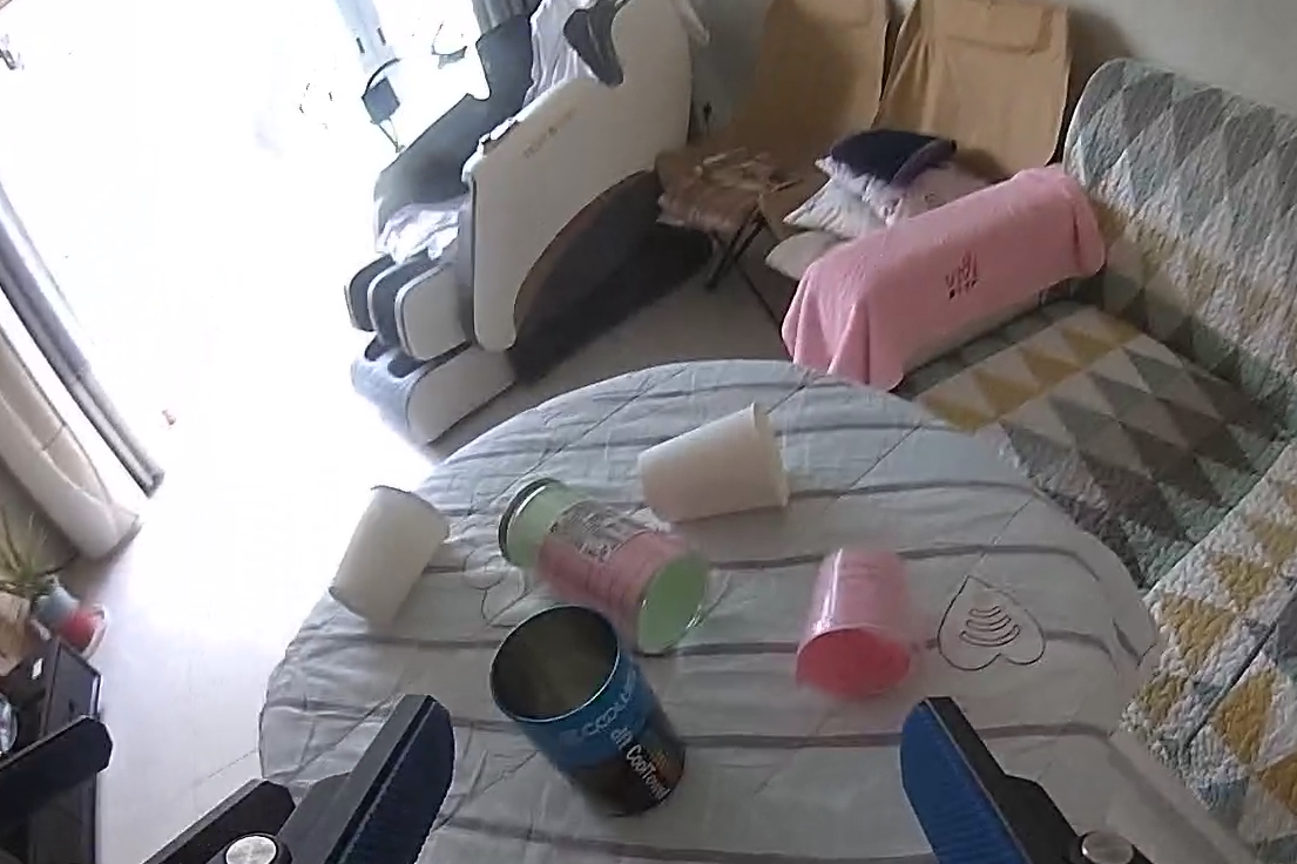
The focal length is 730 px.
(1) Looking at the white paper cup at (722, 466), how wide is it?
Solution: about 60 millimetres
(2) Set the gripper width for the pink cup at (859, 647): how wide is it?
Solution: about 56 millimetres
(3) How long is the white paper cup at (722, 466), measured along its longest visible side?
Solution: about 96 millimetres
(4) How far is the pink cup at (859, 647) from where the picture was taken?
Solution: about 361 millimetres
